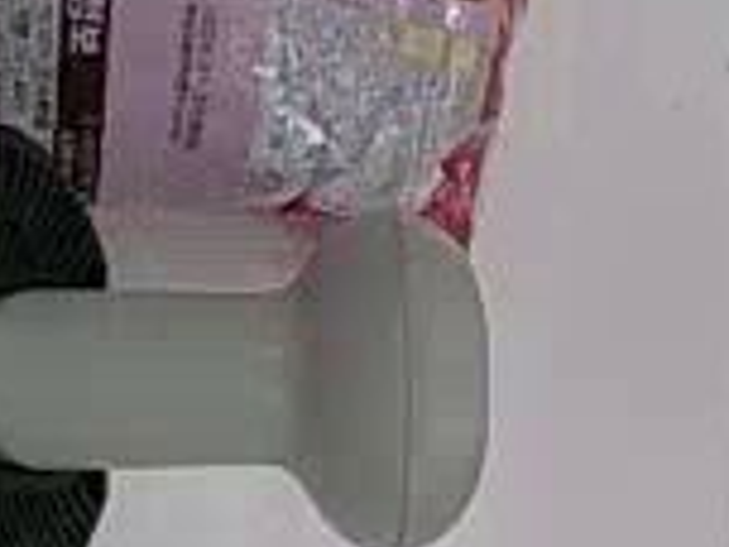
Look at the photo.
What distance is there between point (697, 35) and point (347, 64), in cm? Reply in plain English. Answer: approx 23.9cm
Along the viewing direction, how far away is point (563, 141), in cm? Reply in plain English. Answer: 40.0cm.
hey which is further back, point (659, 127) or point (347, 64)
Reply in plain English. Answer: It's point (659, 127).
Is point (697, 35) more remote from the camera than point (256, 165)? Answer: Yes.
How much more remote from the camera is point (707, 405) than point (520, 88), in cm? Reply in plain English. Answer: It's 6.4cm deeper.
how far away is point (256, 165) from point (659, 127)
In cm, please. Reply in plain English. Answer: Estimated: 23.5cm.
